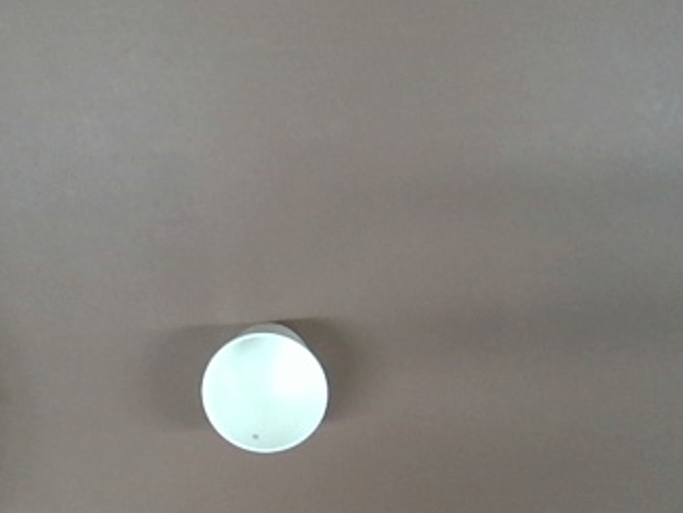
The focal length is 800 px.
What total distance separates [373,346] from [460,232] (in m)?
0.10

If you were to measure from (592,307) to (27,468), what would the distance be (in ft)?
1.40

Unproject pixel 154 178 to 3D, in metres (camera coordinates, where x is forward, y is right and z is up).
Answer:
(0.554, -0.130, 0.054)

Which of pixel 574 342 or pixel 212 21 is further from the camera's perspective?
pixel 574 342

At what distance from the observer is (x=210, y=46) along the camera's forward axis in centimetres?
54.7

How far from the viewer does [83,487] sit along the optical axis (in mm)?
575

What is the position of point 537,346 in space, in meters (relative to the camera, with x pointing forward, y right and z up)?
(0.585, 0.140, -0.065)

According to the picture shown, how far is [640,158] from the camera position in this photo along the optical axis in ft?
1.89

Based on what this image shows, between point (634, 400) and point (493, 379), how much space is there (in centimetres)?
10.5

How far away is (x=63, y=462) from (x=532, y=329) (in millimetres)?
356

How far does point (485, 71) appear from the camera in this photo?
56.1cm

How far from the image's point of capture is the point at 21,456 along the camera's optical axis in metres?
0.57

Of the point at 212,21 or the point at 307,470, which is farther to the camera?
the point at 307,470

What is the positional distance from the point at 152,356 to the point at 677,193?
38.9cm

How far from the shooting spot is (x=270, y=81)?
1.812 ft

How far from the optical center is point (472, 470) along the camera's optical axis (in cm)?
59.2

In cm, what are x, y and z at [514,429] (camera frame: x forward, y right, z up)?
(59.1, 12.6, -12.7)

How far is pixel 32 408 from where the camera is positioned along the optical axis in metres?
0.57

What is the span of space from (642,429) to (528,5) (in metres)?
0.31

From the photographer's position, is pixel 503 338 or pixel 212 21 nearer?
pixel 212 21

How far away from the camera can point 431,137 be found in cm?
56.4
